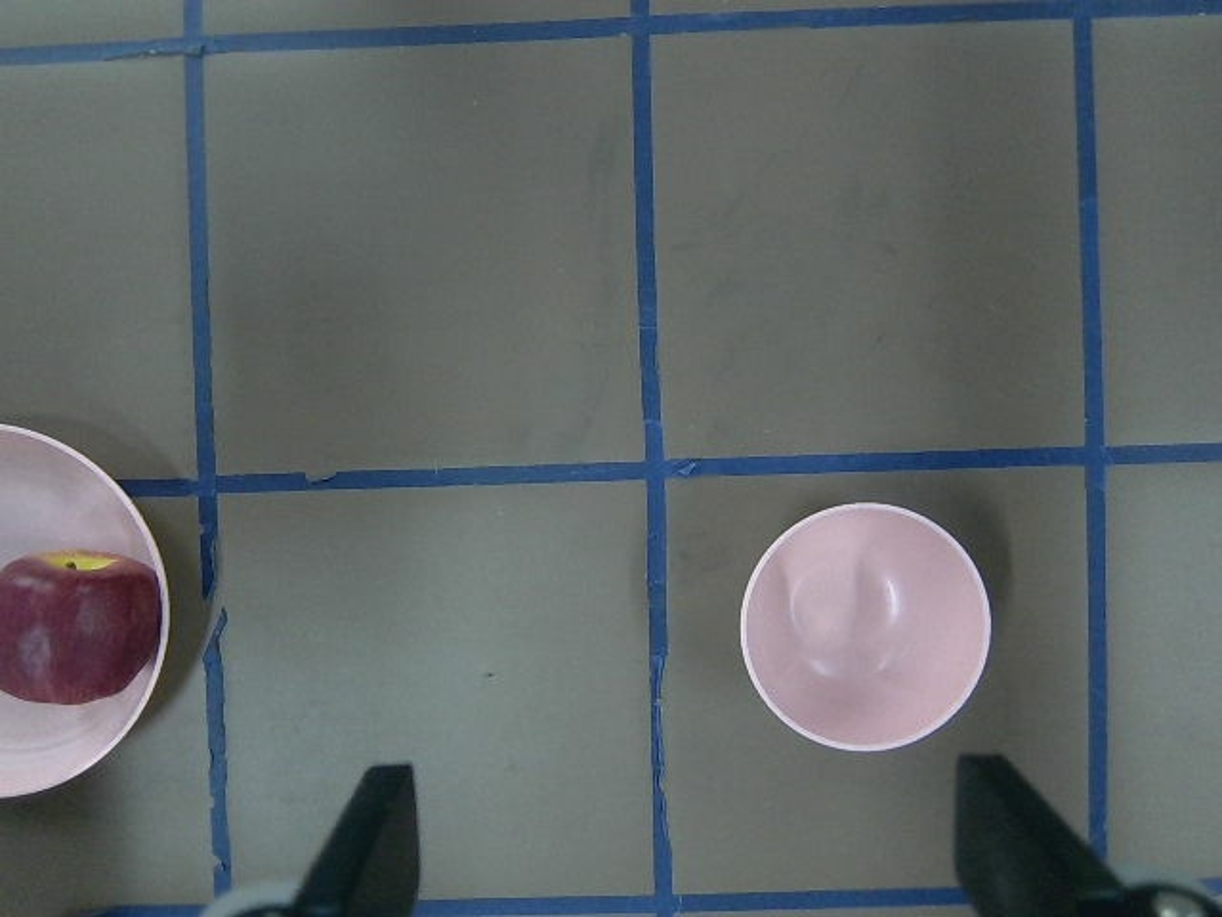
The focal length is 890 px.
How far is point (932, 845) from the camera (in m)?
0.479
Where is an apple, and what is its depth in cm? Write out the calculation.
Pixel: (79, 610)
Opposite edges: (80, 551), (80, 702)
Size in the image = 702 - 551 = 151 px
Actual size ≈ 7.5 cm
Depth = focal length * actual size / size in the image = 890 * 7.5 / 151 = 44.2 cm
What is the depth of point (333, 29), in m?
0.470
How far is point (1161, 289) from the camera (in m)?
0.465
